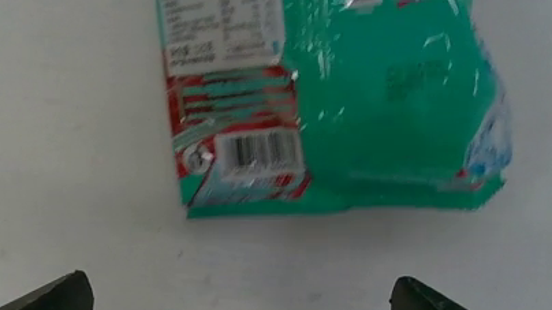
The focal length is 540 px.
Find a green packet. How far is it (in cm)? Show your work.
Location: (334, 83)
Endpoints: (164, 55), (482, 47)
Span in the image = √((482 - 164)² + (55 - 47)²) = 318 px
Actual span ≈ 11.4 cm
Depth = focal length × actual span / span in the image = 540 × 11.4 / 318 = 19.4 cm
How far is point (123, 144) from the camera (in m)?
0.227
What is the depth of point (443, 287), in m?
0.224
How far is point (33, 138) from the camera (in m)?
0.231
